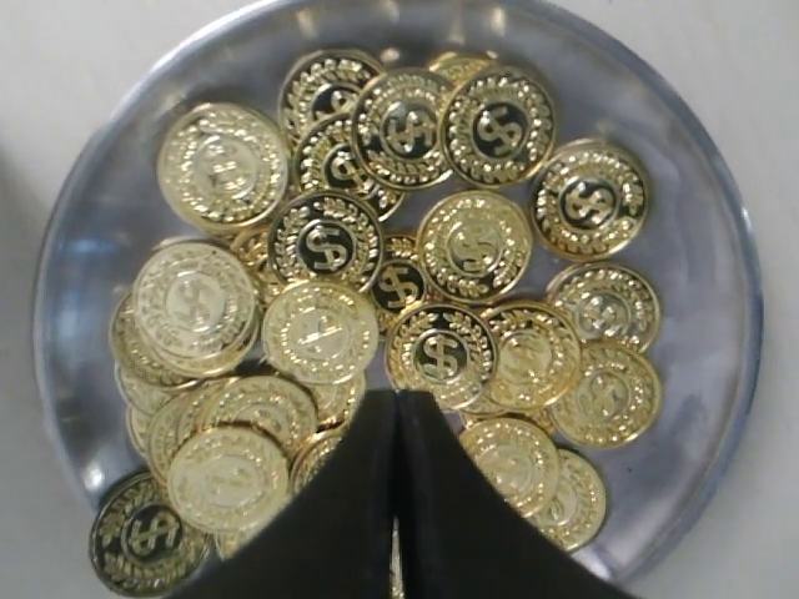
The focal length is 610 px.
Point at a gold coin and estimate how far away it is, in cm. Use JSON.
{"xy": [589, 209], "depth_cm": 18.1}
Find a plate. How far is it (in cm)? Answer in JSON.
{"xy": [694, 248], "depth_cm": 18.1}
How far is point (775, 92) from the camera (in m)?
0.178
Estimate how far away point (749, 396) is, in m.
0.181
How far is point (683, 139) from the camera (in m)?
0.177
